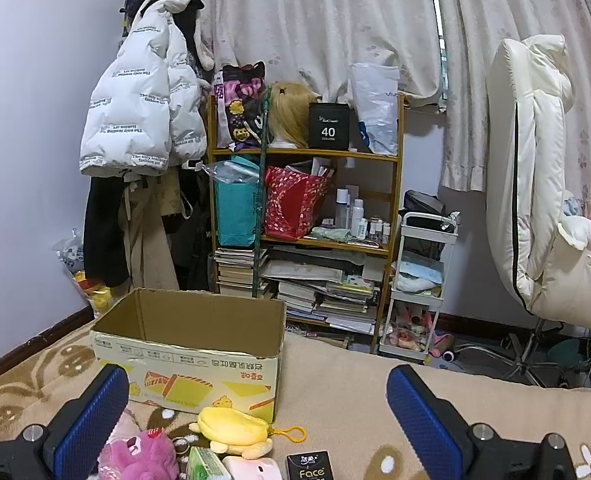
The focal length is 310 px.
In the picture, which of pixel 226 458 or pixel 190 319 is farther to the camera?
pixel 190 319

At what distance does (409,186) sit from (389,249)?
0.363m

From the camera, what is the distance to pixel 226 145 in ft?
3.640

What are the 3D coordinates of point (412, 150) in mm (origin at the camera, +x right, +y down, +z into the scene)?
(501, -388, 1198)

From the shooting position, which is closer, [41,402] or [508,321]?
[41,402]

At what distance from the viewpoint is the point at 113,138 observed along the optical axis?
0.780 metres

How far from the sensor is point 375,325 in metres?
1.135

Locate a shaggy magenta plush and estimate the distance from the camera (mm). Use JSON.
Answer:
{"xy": [140, 475], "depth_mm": 197}

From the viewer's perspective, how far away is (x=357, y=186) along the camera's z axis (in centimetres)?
118.4

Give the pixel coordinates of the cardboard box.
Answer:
[190, 346]

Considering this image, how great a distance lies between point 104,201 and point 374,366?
3.462ft

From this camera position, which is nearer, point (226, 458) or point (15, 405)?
point (226, 458)

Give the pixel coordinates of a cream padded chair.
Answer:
(557, 227)

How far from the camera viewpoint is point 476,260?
3.976 feet

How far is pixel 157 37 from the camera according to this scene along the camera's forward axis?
33.13 inches

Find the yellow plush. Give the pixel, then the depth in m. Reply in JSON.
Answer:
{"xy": [232, 428], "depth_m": 0.269}

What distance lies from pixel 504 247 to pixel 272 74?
3.504ft

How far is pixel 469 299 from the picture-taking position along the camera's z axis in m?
1.264

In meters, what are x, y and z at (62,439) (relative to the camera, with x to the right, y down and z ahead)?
(-0.058, 0.049, 0.048)

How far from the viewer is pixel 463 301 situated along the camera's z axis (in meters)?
1.276

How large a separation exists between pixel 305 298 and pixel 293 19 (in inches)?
47.12
